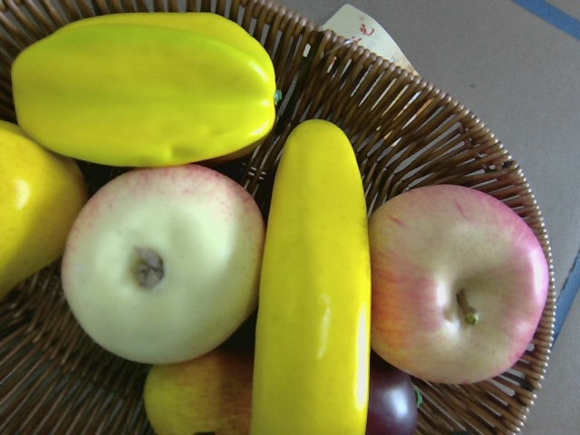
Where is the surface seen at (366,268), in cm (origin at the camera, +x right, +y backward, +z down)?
(2.7, -14.9, 1.9)

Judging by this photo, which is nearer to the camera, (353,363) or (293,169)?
(353,363)

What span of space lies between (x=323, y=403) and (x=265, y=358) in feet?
0.076

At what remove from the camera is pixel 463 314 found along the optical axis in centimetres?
15.6

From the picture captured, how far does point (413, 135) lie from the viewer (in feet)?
0.678

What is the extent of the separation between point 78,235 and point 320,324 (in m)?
0.087

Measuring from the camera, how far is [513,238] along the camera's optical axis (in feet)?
0.504

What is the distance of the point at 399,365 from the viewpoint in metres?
0.166

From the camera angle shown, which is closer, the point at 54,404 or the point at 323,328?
the point at 323,328

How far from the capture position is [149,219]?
14.3 centimetres

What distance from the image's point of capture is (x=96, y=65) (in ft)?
0.479

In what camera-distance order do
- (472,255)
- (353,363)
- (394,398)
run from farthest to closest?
(394,398), (472,255), (353,363)

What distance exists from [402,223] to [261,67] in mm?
81

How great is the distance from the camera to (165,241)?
0.466 ft

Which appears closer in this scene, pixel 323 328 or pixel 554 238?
pixel 323 328

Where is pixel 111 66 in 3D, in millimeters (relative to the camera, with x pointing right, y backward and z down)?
(-62, -146, -52)

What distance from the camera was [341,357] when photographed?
13.0 cm

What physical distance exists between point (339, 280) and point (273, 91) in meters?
0.081

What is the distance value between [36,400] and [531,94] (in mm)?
304

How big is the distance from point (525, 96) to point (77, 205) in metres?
0.242

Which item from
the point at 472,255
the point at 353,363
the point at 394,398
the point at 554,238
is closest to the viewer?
the point at 353,363

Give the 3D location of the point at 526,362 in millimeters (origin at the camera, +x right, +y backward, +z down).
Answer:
(116, -206, 72)

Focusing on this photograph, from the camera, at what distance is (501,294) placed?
15.5cm
